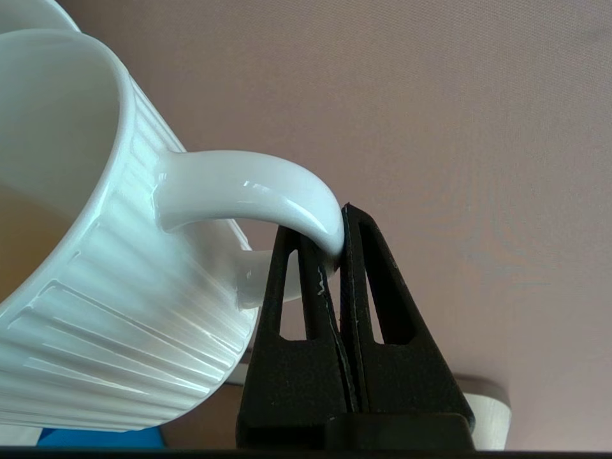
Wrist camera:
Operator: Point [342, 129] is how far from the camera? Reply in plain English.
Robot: From where the picture was taken, point [342, 129] is about 0.335 metres away.
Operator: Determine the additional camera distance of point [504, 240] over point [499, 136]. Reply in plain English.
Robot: From the camera, point [504, 240] is more distant than point [499, 136] by 0.057 metres.
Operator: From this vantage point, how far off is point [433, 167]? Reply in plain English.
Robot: The camera sees point [433, 167] at a depth of 0.337 metres.
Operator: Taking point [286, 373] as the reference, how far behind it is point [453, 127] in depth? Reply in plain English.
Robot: Point [453, 127] sits deeper in the scene than point [286, 373], by 0.230 metres.
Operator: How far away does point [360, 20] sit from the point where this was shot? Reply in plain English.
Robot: Along the camera's viewing axis, point [360, 20] is 0.279 metres out.
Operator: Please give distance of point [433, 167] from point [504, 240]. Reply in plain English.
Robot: A string stretched from point [433, 167] to point [504, 240] would measure 0.092 metres.
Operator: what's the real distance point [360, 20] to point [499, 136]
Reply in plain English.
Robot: The distance from point [360, 20] to point [499, 136] is 0.129 metres.
